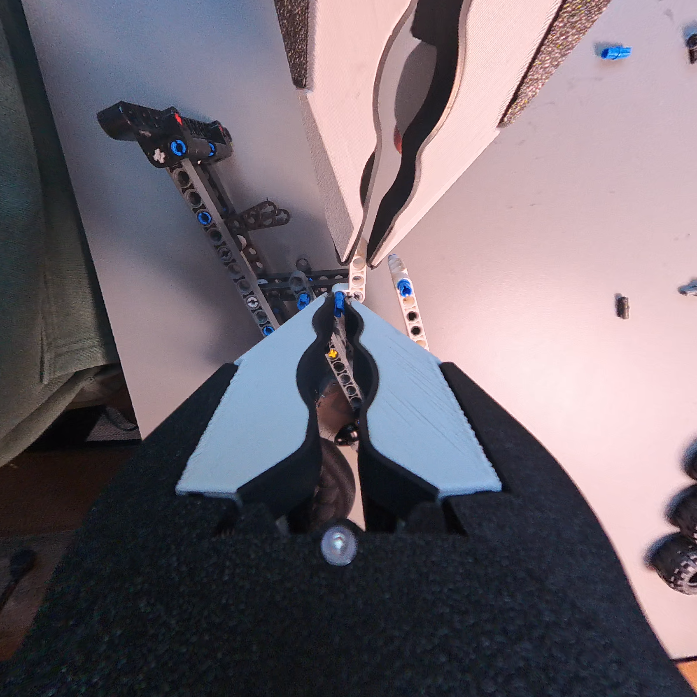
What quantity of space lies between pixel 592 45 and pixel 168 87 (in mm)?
234

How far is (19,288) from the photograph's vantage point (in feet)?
0.52

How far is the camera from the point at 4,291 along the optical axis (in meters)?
0.15

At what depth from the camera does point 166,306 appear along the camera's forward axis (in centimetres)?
20.6

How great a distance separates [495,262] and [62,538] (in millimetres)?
1589

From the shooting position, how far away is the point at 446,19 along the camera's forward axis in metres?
0.09

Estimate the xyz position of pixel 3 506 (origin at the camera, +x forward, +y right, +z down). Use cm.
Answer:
(31.8, -32.8, 14.8)

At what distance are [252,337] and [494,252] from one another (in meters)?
0.17

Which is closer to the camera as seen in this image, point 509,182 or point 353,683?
point 353,683

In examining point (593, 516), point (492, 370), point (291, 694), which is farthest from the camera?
point (492, 370)

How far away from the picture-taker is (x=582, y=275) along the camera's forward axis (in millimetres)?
230

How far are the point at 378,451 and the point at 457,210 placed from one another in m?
0.18

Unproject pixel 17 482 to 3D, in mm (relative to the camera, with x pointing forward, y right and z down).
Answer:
(310, -306, 122)

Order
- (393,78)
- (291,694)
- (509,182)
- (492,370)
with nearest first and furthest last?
1. (291,694)
2. (393,78)
3. (509,182)
4. (492,370)

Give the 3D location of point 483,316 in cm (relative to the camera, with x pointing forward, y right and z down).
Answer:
(23.3, 9.5, -2.4)

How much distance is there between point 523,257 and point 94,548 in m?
0.25

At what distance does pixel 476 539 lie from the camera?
58mm

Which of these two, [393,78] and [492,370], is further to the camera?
[492,370]

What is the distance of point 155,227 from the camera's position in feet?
0.62

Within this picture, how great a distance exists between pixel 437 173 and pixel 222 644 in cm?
12.4

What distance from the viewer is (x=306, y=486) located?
0.07m

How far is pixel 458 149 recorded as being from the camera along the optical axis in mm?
103
